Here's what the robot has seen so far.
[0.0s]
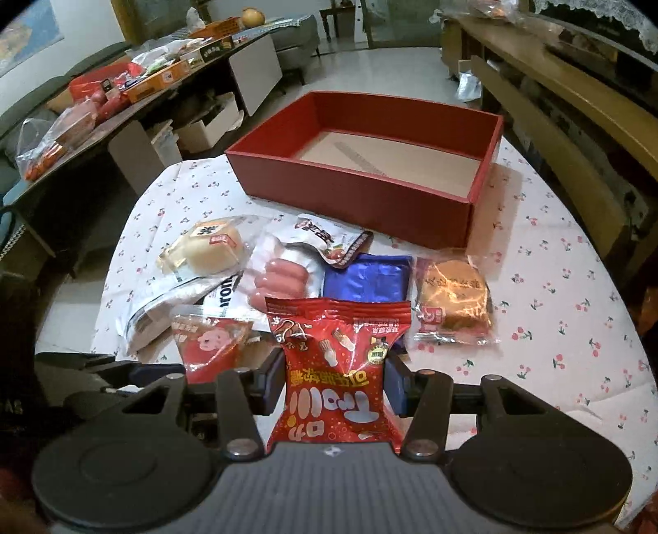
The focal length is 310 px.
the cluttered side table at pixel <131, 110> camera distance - 0.527 m
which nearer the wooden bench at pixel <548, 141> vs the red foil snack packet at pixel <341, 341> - The red foil snack packet
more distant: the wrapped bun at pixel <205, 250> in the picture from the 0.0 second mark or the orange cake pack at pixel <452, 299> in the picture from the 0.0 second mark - The wrapped bun
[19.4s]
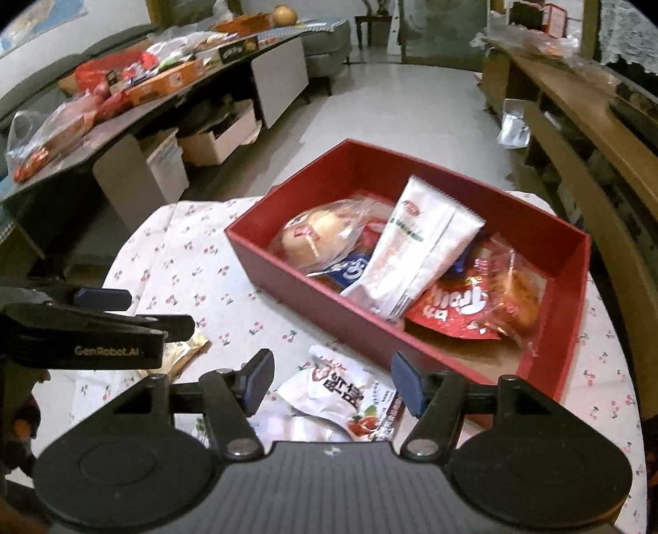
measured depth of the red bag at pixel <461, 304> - 0.247 m
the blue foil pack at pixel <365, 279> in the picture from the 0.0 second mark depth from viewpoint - 0.260 m
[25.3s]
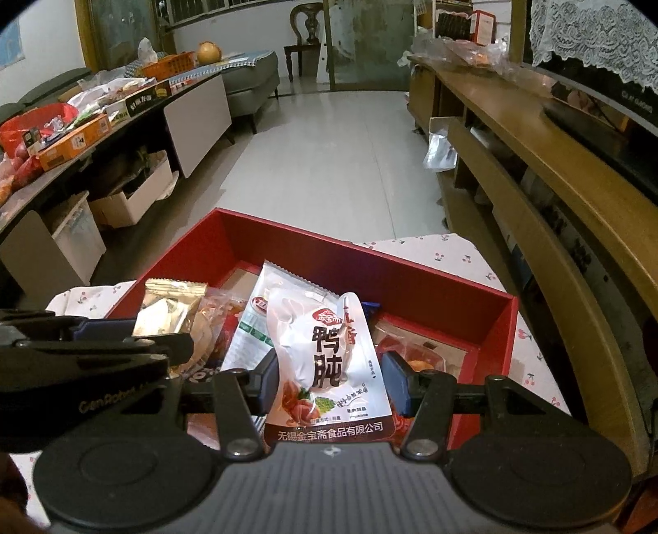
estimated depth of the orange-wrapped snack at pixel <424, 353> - 0.202 m
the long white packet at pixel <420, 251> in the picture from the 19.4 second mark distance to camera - 0.239 m
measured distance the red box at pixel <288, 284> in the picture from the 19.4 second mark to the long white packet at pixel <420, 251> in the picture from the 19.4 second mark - 0.108 m
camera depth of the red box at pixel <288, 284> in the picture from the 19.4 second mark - 0.239 m
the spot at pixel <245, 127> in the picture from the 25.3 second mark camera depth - 1.546 m
